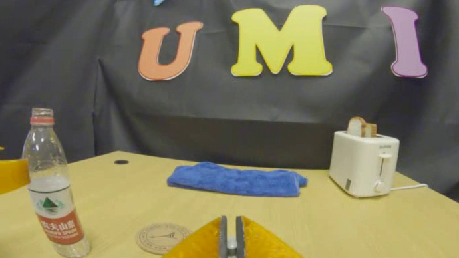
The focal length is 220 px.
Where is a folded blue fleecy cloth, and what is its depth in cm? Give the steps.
Location: (235, 179)
Opposite edges: (171, 173), (301, 186)
Size in pixels = √((301 - 171)² + (186 - 173)²) = 131 px
Actual size ≈ 36.2 cm
Depth = focal length × actual size / size in pixels = 220 × 36.2 / 131 = 60.8 cm
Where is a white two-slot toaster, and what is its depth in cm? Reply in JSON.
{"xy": [362, 163], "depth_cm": 44.6}
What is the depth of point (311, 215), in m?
0.40
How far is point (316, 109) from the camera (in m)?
0.69
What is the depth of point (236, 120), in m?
0.80
